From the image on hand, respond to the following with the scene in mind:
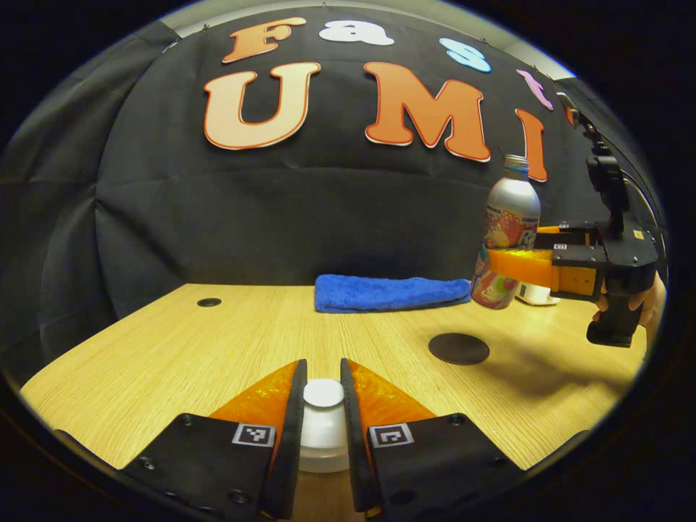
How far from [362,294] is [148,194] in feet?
2.09

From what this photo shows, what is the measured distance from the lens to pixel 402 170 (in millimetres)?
514

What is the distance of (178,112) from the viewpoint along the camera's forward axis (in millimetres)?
381

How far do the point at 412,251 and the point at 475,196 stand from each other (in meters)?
0.25

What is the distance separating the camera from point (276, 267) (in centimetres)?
58.6

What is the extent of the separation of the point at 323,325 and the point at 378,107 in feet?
1.88

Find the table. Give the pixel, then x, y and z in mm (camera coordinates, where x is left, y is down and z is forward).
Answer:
[159, 362], at (246, 157, 205)

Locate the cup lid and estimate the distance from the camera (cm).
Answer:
(323,394), 10.0 cm

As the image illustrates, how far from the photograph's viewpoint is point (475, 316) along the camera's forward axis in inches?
16.98

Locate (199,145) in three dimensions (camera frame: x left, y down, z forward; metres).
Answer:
(0.371, -0.349, 0.441)

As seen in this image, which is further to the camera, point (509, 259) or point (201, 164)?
point (201, 164)

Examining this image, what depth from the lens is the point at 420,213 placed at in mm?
556

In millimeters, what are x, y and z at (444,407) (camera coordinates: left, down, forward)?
(-112, 177, 189)

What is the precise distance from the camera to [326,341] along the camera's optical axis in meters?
0.34

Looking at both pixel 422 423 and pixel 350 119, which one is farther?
pixel 350 119

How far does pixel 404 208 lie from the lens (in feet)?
1.81

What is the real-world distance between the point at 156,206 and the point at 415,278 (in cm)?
74.6

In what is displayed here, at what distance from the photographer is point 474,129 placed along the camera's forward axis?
1.524 ft
